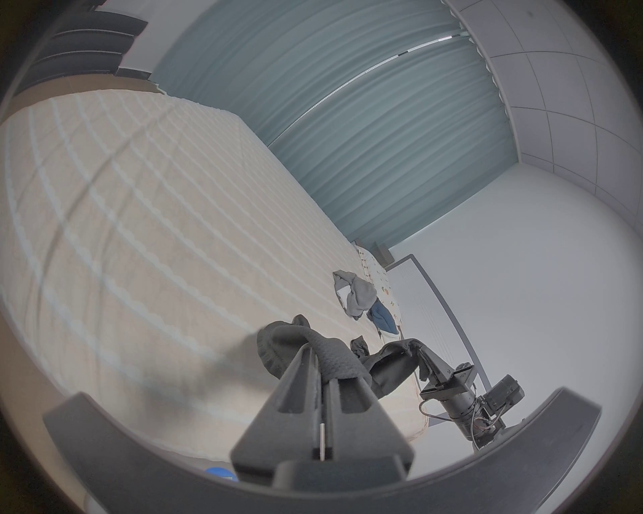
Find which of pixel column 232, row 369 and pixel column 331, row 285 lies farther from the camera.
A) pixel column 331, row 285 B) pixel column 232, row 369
A
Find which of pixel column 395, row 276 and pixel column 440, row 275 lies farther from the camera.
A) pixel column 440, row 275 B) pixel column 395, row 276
B
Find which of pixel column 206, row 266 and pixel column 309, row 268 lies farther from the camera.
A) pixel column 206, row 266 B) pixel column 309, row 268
B
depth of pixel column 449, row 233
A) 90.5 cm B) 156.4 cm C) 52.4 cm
B
